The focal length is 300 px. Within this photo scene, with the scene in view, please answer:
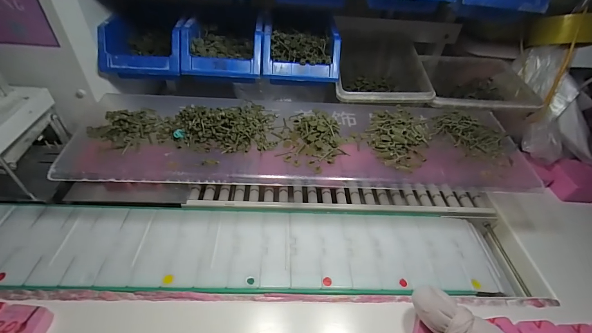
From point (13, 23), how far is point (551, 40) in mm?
835

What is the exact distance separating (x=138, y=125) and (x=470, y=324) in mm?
449

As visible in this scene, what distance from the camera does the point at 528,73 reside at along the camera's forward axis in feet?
1.787

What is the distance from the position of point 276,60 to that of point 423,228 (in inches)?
13.82

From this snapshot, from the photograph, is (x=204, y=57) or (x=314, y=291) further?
(x=204, y=57)

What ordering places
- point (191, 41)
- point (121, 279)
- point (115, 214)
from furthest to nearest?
point (191, 41) > point (115, 214) > point (121, 279)

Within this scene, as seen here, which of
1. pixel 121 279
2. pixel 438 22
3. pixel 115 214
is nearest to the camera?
pixel 121 279

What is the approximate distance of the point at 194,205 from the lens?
0.447 m

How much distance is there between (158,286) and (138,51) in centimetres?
40.1

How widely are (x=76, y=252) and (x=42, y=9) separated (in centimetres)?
32.4

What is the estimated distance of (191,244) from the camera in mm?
386

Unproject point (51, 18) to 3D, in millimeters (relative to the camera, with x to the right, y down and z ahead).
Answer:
(-333, -201, 402)

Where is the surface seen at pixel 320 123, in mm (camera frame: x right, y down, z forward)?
(33, -59, 409)

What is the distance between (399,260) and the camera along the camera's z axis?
1.300 feet

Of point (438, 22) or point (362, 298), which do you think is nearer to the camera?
point (362, 298)

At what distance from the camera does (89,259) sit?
363mm

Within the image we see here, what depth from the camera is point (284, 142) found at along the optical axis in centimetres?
39.9

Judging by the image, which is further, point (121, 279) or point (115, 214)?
point (115, 214)

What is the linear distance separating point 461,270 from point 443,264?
2.3cm

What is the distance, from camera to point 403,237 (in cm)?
42.2

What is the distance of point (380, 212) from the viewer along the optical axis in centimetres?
45.3

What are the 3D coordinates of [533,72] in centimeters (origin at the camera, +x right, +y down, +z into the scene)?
(43.1, -17.0, 53.5)

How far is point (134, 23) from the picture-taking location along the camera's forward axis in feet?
1.753
